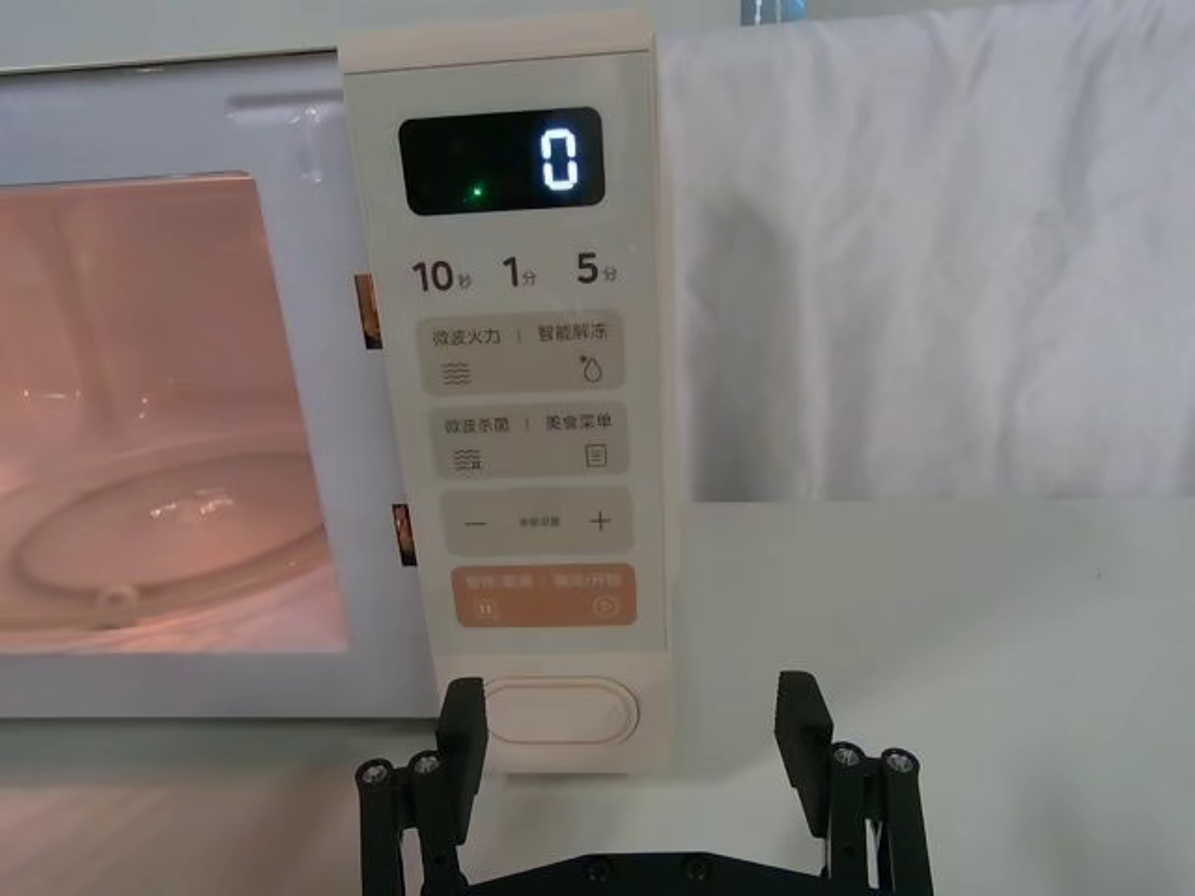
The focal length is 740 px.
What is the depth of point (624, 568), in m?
0.231
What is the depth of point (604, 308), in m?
0.203
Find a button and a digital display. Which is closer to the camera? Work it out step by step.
Button: at (529, 710), depth: about 25.3 cm
Digital display: at (499, 159), depth: about 19.0 cm
Comparison: 19.0 < 25.3
Closer: digital display
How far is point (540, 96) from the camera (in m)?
0.184
